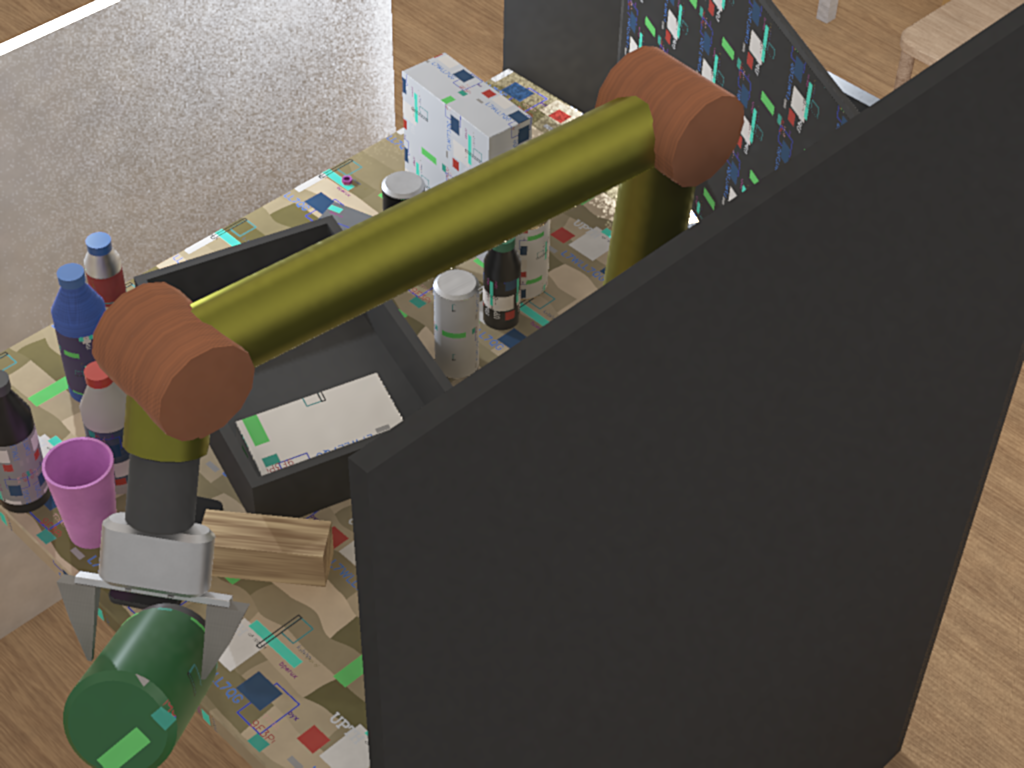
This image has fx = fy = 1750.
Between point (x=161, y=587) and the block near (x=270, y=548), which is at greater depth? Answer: The block near (x=270, y=548)
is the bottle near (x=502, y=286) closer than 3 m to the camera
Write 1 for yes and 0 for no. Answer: 1
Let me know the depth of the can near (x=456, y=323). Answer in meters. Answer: 2.03 m
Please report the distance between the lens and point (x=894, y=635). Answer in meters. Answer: 2.35 m
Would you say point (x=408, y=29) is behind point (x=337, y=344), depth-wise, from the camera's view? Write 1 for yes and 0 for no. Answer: 1
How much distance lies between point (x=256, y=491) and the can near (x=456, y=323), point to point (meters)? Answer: 0.32 m
